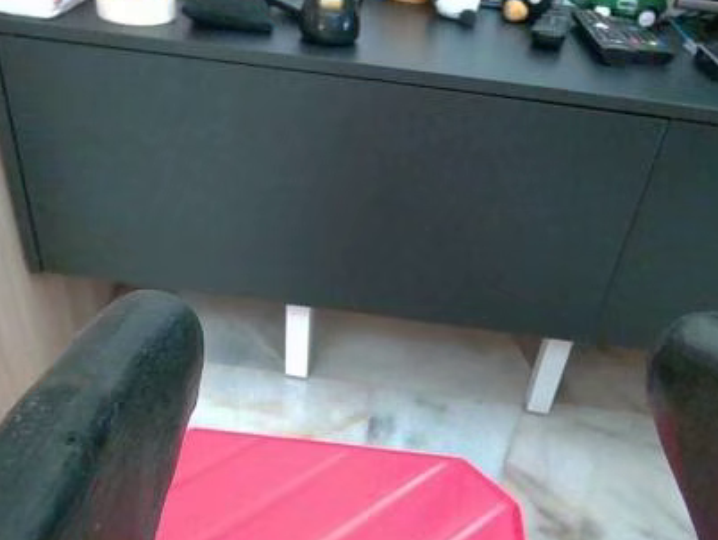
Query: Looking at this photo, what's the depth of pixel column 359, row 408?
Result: roughly 117.7 centimetres
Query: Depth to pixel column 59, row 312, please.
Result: roughly 111.8 centimetres
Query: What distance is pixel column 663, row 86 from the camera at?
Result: roughly 86.7 centimetres
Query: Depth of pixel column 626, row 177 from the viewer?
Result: roughly 87.2 centimetres
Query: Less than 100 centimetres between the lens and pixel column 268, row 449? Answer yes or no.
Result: yes
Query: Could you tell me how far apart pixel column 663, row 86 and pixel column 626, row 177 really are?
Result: roughly 11.4 centimetres
